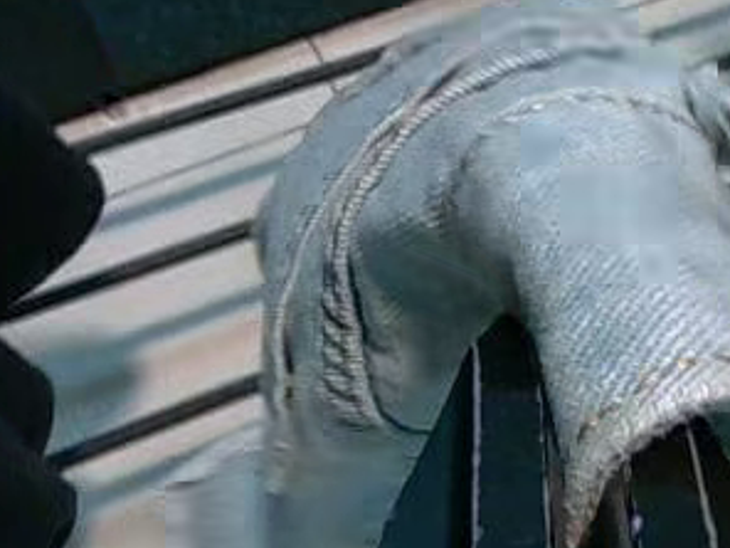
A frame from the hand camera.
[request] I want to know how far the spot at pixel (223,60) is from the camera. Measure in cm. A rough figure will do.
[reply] 93 centimeters
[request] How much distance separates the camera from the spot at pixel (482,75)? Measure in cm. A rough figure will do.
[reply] 14 centimeters
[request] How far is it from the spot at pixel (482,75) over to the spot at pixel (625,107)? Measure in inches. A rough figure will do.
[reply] 1 inch
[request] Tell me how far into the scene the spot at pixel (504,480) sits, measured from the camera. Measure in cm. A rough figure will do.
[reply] 7 centimeters
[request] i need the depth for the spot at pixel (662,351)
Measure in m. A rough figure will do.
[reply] 0.08 meters
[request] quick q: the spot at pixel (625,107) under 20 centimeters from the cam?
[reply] Yes
